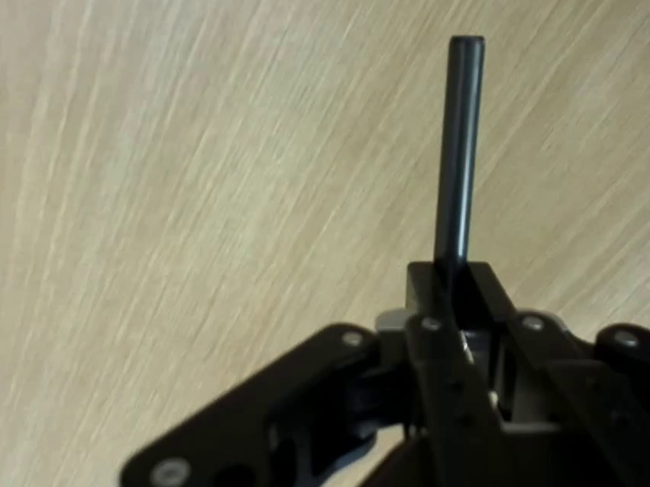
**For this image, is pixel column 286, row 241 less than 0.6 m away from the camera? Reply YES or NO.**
YES.

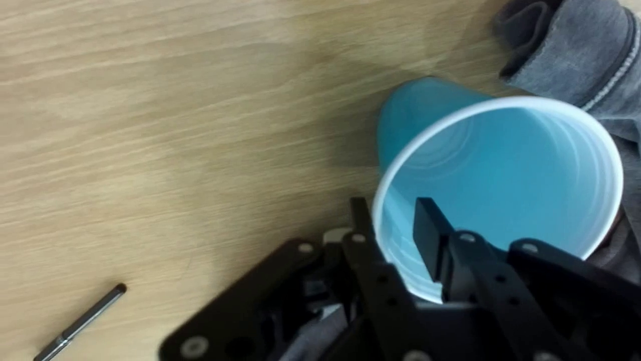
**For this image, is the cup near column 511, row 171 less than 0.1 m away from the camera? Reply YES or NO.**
NO.

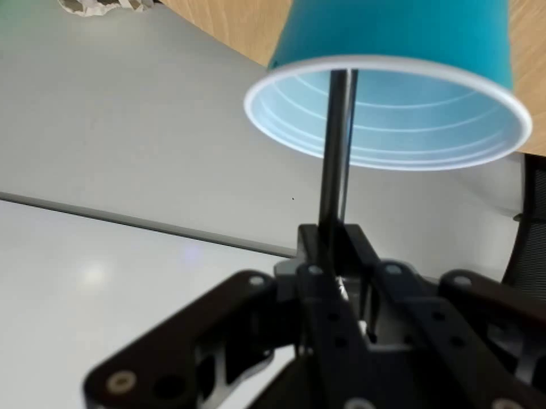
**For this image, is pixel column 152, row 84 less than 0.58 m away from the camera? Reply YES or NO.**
NO.

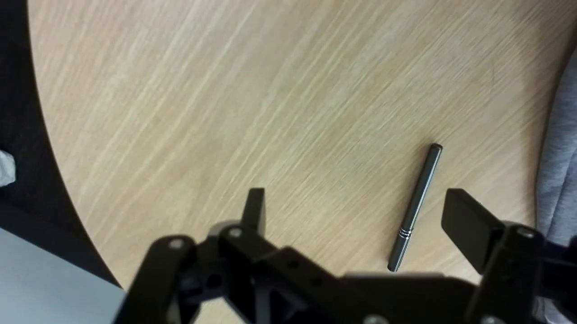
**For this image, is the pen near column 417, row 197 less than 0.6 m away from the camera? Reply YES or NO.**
YES.

